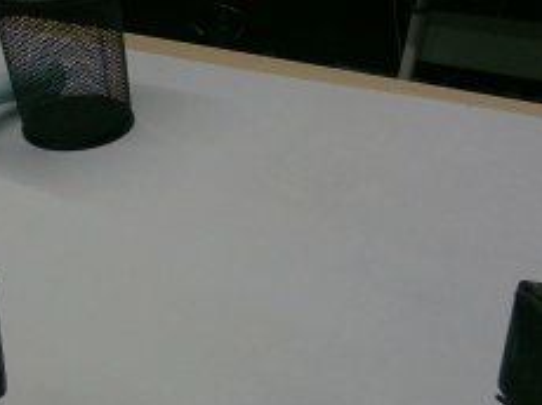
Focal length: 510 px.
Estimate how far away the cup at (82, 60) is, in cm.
32.8
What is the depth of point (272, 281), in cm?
24.9
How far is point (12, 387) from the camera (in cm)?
20.6
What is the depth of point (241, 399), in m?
0.20
